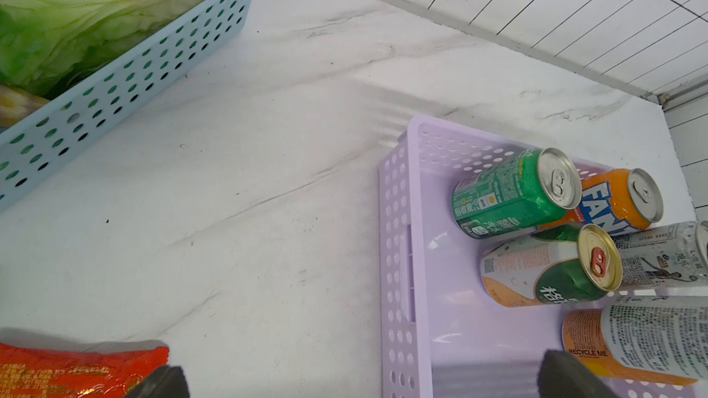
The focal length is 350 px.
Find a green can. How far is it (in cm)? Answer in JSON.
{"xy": [519, 195], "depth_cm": 31.0}
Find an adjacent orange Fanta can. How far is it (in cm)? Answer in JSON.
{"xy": [621, 197], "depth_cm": 35.0}
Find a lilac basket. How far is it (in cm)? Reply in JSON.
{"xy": [463, 349], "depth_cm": 35.2}
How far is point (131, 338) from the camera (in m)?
0.25
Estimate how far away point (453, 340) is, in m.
0.35
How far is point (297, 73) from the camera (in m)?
0.37
